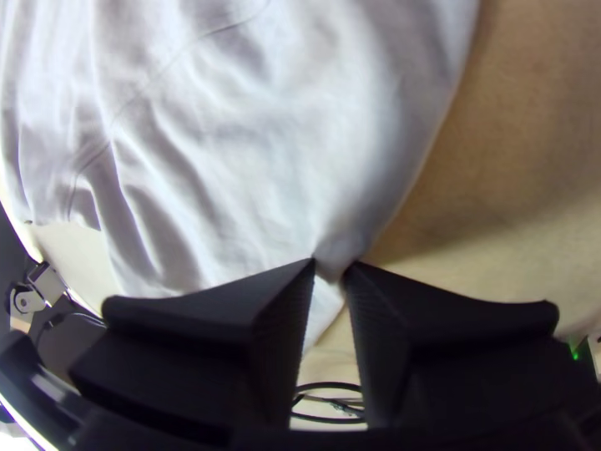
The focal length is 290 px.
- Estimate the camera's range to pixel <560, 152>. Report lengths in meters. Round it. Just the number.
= 0.06
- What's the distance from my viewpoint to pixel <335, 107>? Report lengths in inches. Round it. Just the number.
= 3
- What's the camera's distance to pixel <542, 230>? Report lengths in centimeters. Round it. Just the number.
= 8
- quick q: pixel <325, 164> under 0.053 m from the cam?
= no
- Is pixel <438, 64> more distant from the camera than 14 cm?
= no
